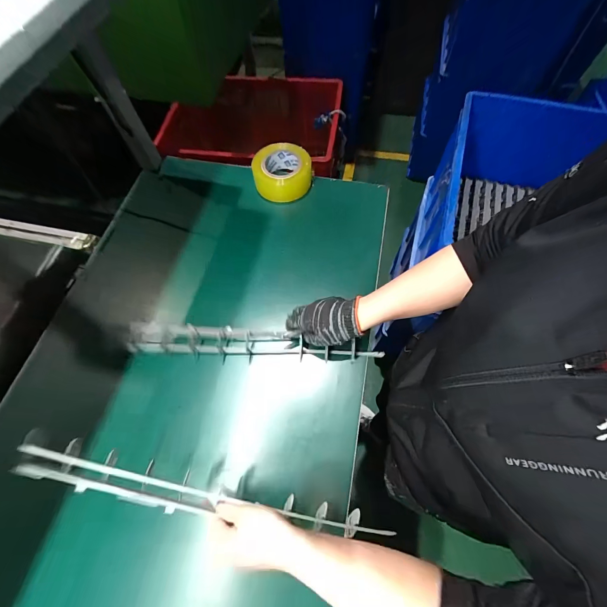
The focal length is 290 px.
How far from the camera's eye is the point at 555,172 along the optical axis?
1.10 m

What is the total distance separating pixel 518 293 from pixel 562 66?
1.99 metres

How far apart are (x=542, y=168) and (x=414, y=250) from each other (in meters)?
0.66

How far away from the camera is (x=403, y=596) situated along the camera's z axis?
27.1 cm

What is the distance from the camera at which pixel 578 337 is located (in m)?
0.18

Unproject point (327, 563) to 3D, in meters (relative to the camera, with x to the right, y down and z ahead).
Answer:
(0.025, 0.271, 0.302)

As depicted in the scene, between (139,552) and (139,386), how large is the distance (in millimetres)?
456

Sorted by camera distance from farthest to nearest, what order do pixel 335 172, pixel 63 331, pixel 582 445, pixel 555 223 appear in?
pixel 335 172, pixel 63 331, pixel 555 223, pixel 582 445

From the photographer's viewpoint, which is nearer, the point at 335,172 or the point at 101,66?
the point at 101,66

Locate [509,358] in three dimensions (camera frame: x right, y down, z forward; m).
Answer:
(0.154, 0.041, 0.215)

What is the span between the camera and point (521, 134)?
3.326 feet

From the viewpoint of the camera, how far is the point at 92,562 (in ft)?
1.96

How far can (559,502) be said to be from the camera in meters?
0.17

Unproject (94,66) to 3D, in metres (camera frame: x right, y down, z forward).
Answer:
(-0.384, -0.434, 0.529)

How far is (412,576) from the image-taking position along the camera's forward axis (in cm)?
28.5

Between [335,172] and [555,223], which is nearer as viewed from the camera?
[555,223]

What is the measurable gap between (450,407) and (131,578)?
0.80 m

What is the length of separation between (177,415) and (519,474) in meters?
0.47

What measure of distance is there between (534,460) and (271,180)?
621 millimetres

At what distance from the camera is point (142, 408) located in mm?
475

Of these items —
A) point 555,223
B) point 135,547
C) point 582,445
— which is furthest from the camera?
point 135,547

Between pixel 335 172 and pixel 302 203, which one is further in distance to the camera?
pixel 335 172

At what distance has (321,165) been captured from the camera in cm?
119.7
